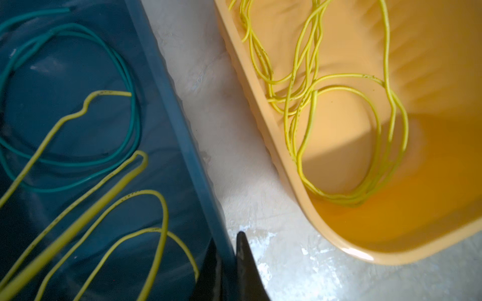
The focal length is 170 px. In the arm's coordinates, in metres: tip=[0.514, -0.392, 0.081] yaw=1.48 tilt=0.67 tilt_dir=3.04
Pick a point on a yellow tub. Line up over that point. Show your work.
Yellow tub: at (424, 212)
Going straight down, the gripper lands at: (229, 220)
Gap right in the picture ≈ 0.119 m
Gap up in the picture ≈ 0.014 m
Picture right, in the arm's axes = (cos(yaw), sin(yaw)) = (cos(1.48), sin(1.48)) = (0.091, 0.996)
Picture up, in the arm's axes = (-sin(yaw), cos(yaw)) = (-0.996, 0.091)
Move = gap right × picture right + gap up × picture up = 0.119 × (0.091, 0.996) + 0.014 × (-0.996, 0.091) = (-0.003, 0.120) m
Goal = tip + move = (0.514, -0.392) + (-0.003, 0.120) = (0.511, -0.272) m
Length of the move = √((-0.003)² + 0.120²) = 0.120 m
Lined up before the move (within 0.02 m)? 0.120 ≥ 0.02, so no
